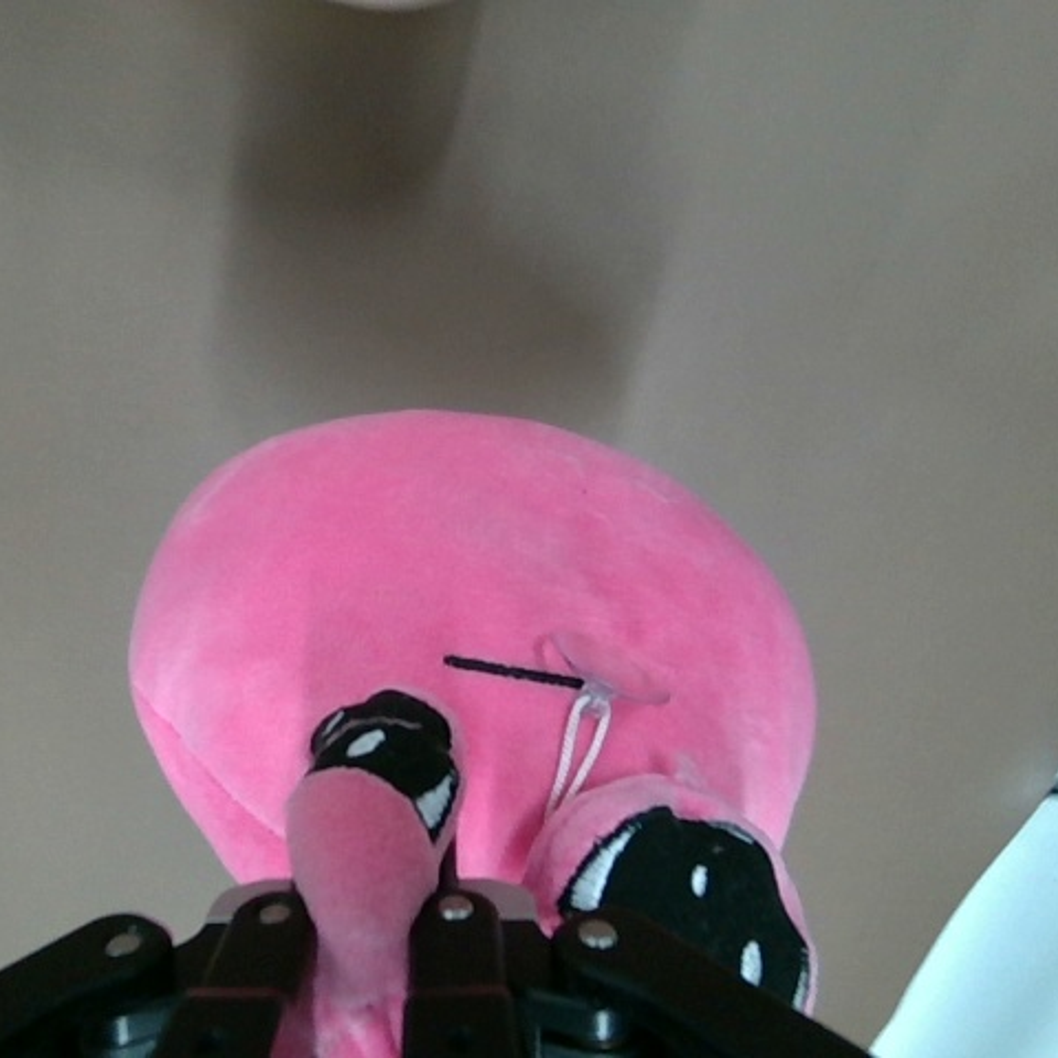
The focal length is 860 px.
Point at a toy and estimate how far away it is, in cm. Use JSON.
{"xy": [428, 633], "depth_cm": 18.3}
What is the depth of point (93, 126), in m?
0.40
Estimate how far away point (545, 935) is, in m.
0.12
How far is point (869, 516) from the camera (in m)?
0.47
